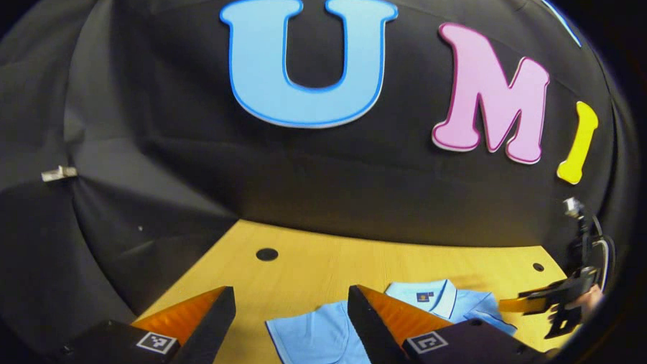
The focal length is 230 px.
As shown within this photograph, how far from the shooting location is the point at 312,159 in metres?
0.472

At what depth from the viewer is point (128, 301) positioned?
39.9 centimetres

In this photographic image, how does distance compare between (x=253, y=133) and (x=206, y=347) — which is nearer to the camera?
(x=206, y=347)

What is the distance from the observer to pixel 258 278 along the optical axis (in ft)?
1.426

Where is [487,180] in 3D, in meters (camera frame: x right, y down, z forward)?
(0.390, -0.006, 0.448)

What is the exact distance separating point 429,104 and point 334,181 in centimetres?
26.9

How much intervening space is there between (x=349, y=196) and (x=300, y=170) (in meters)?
0.128

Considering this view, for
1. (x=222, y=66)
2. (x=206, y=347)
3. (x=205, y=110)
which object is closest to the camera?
(x=206, y=347)

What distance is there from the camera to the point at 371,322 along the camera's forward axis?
100mm

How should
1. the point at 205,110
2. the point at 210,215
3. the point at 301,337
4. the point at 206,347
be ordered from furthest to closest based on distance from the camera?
1. the point at 210,215
2. the point at 205,110
3. the point at 301,337
4. the point at 206,347

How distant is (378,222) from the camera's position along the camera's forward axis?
55.7 centimetres

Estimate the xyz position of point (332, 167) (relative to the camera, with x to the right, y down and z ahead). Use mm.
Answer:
(18, -33, 479)

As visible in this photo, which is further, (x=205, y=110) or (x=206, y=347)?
(x=205, y=110)

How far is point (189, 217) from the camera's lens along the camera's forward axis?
1.834 feet

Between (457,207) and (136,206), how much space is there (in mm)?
836

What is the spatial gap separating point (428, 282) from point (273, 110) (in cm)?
52.7

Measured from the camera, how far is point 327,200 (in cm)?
53.7

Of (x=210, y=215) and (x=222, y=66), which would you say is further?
(x=210, y=215)

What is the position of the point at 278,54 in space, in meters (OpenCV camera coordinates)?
(-0.074, -0.265, 0.359)

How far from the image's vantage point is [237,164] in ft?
1.637

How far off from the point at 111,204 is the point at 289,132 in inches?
21.33

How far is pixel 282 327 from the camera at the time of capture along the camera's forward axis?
1.018ft

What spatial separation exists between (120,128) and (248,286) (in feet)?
1.904
